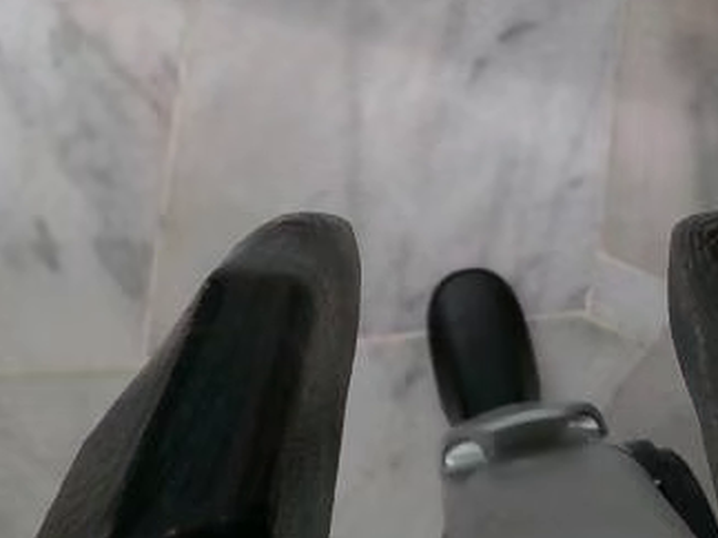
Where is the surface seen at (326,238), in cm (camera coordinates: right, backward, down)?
(-0.3, -9.1, -0.3)

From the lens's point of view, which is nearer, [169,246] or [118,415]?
[118,415]

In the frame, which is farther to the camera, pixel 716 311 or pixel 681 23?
pixel 681 23

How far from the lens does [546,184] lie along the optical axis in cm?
65.9

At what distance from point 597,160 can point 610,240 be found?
0.060 meters

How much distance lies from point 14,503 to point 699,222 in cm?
72.1

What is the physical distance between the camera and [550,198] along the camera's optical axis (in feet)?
2.164

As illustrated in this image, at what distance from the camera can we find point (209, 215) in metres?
0.687

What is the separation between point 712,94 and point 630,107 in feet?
0.205

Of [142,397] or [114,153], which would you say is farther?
[114,153]

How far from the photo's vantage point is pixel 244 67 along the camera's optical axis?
2.221 feet

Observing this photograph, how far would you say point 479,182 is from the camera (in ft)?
2.182

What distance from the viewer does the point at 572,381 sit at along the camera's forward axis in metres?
0.669

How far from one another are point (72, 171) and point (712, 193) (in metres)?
0.479

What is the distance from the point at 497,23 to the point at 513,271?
185 mm

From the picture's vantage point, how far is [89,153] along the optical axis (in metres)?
0.696

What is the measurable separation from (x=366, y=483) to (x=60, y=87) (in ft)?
1.226

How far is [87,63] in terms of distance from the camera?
0.692 metres

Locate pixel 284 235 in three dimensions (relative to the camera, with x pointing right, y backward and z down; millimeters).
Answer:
(-7, -88, -3)

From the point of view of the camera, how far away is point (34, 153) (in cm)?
70.4

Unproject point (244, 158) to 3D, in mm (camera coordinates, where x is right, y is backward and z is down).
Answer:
(-84, -681, -83)
